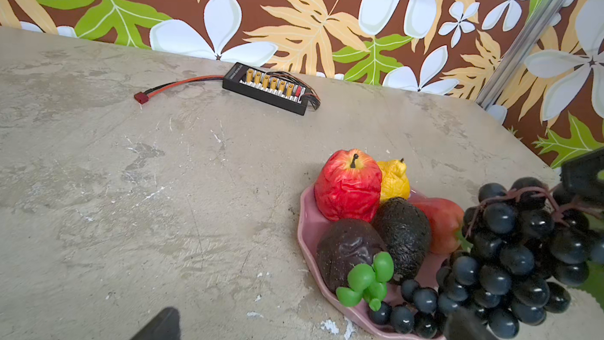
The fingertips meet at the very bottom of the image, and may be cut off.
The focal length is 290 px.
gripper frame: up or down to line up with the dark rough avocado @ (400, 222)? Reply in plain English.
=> Shift down.
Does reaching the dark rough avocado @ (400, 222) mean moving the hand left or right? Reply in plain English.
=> I'm going with right.
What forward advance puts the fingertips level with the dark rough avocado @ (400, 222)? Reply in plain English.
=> About 0.156 metres.
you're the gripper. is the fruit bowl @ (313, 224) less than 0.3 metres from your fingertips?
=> Yes.
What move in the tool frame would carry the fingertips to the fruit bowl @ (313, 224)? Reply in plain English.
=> Go 0.001 metres to the right, 0.105 metres down and 0.182 metres forward.
